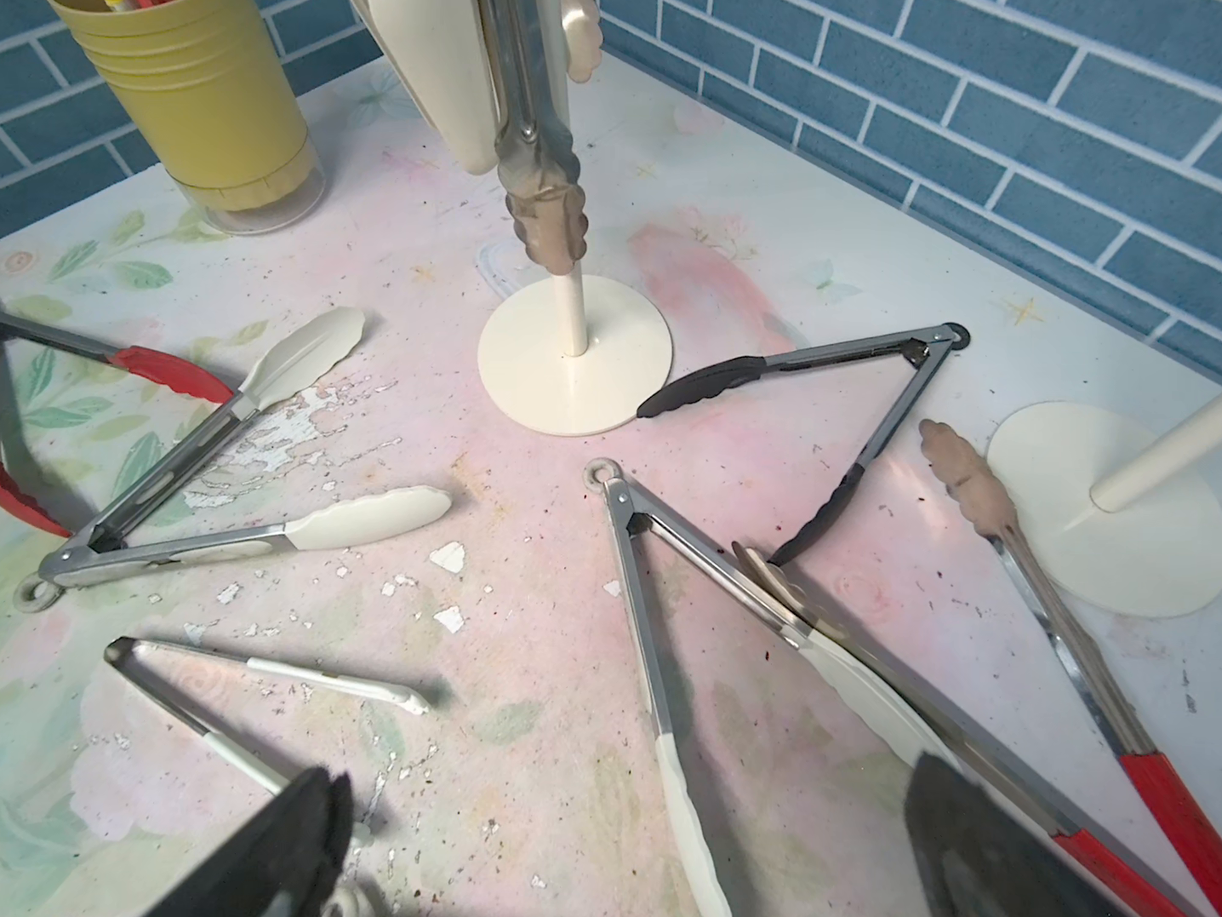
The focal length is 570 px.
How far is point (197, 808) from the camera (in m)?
0.283
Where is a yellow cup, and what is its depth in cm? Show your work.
Pixel: (186, 64)
Endpoints: (135, 122), (265, 30)
Size in pixels = √((265 − 135)² + (122 − 30)²) = 159 px
Actual size ≈ 10.9 cm
Distance = focal length × actual size ÷ size in pixels = 570 × 10.9 ÷ 159 = 39.1 cm
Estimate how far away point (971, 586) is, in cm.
34.1
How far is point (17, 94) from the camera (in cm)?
48.7
